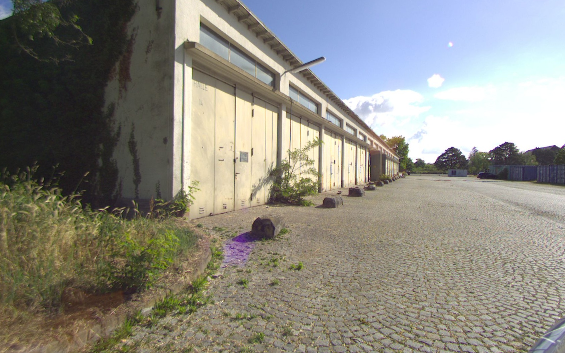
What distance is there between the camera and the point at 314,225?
7.86 m

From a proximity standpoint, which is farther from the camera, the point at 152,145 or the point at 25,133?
the point at 25,133

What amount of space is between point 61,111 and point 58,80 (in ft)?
2.65

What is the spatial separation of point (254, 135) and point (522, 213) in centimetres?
1061

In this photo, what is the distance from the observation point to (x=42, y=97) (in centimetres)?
847

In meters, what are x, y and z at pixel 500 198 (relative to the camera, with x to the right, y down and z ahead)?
(12.78, 1.23, 19.49)

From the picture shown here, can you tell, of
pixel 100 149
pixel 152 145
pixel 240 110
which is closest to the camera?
pixel 152 145

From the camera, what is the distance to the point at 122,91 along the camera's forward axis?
7659mm

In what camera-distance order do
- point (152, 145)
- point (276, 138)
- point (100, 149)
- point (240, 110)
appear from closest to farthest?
point (152, 145), point (100, 149), point (240, 110), point (276, 138)

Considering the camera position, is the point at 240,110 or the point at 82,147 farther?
the point at 240,110

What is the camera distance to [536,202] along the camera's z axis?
16406mm

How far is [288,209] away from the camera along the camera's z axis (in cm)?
1050

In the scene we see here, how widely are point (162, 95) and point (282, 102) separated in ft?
20.6

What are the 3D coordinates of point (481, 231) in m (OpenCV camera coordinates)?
(4.79, 1.26, 8.00)

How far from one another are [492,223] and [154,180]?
913 centimetres

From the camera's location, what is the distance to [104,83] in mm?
7823

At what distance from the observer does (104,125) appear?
784 cm

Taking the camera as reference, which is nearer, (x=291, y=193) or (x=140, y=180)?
(x=140, y=180)

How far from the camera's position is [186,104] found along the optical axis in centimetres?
752

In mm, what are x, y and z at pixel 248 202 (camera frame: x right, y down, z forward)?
(-1096, 818, 10645)

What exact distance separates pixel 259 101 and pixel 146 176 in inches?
202

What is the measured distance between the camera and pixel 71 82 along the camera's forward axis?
26.3 feet

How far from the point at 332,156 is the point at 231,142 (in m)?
12.4
